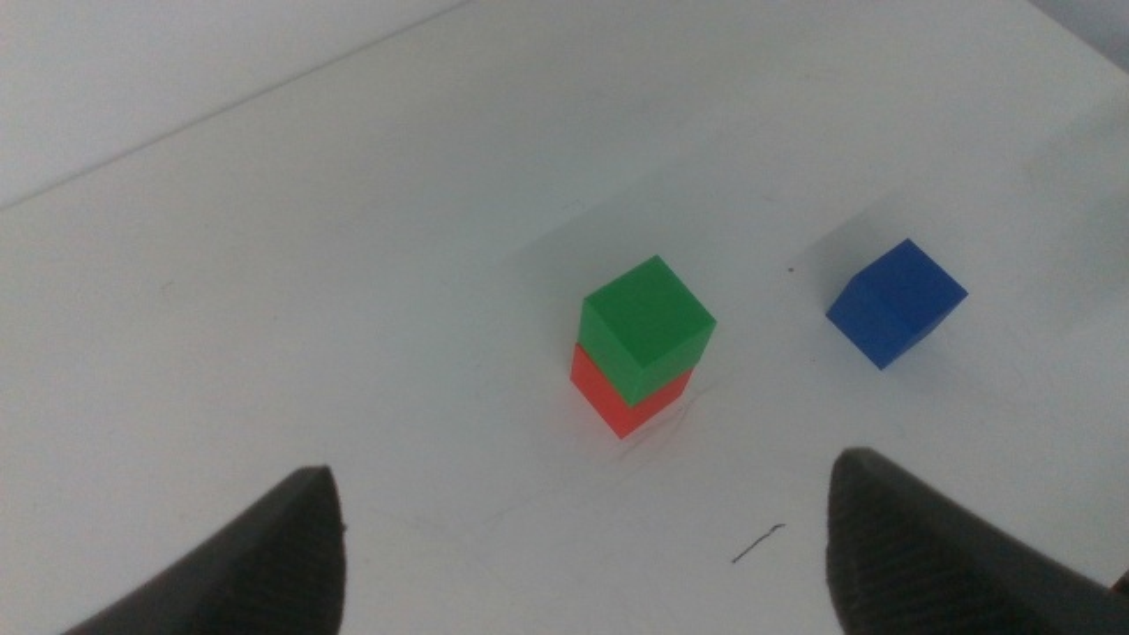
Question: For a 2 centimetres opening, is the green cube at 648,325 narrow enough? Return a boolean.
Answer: false

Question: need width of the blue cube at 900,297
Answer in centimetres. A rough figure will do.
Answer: roughly 7 centimetres

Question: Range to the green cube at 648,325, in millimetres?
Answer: roughly 395 millimetres

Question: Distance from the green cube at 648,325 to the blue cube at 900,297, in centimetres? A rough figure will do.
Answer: roughly 16 centimetres

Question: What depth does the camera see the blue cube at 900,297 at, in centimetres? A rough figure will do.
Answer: roughly 46 centimetres

